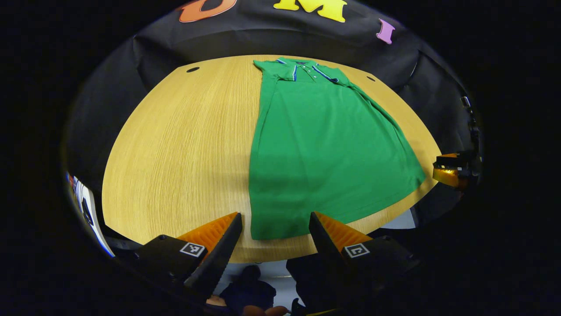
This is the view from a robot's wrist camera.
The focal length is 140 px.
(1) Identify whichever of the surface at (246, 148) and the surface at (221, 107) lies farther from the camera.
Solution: the surface at (221, 107)
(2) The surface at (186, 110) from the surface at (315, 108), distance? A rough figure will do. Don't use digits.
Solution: twenty-five centimetres
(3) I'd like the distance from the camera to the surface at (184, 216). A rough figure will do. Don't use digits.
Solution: thirteen centimetres
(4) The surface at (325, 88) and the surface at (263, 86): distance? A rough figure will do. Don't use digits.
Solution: sixteen centimetres
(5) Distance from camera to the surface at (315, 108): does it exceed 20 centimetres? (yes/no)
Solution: yes
